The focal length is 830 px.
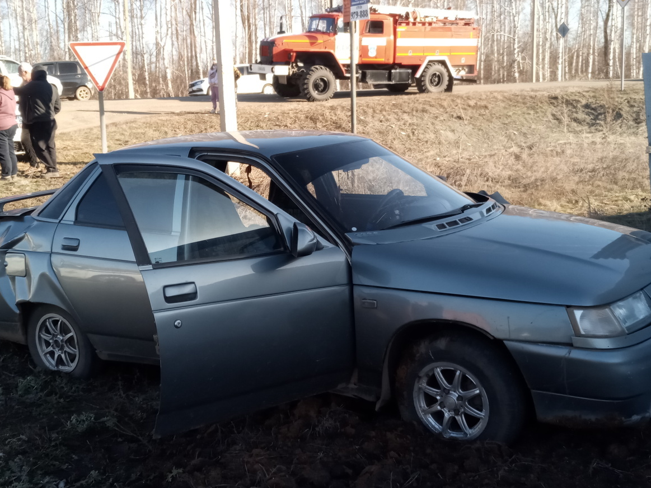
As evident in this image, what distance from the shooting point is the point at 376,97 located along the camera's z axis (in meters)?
25.0

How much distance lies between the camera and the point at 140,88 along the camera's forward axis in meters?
52.5

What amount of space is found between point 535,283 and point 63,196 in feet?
10.2

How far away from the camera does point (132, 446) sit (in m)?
4.51

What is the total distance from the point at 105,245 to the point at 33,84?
34.0 feet

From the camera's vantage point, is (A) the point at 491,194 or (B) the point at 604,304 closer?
(B) the point at 604,304

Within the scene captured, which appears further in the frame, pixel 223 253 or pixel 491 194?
pixel 491 194

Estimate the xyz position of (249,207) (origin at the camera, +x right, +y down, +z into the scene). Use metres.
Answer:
(-0.39, -0.19, 4.31)

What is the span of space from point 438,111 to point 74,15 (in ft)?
125

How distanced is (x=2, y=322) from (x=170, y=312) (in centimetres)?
233

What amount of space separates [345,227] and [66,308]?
76.6 inches

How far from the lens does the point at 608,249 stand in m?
4.34

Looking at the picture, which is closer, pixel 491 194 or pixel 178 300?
pixel 178 300

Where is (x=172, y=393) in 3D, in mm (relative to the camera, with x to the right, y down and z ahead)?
(-721, 704, 3905)

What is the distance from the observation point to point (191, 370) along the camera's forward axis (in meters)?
3.94

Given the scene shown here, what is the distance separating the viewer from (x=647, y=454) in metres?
3.91

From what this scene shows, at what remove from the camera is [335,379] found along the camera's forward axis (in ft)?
14.0

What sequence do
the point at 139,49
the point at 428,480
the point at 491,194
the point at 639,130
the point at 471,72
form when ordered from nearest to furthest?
the point at 428,480 < the point at 491,194 < the point at 639,130 < the point at 471,72 < the point at 139,49

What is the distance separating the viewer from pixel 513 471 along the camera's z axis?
12.0 ft

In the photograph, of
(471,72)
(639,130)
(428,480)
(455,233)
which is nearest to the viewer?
(428,480)

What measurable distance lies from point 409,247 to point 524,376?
872 millimetres

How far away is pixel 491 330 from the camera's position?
12.6 ft

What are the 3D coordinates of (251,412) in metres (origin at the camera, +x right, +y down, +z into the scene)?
(-0.37, 0.84, 4.12)
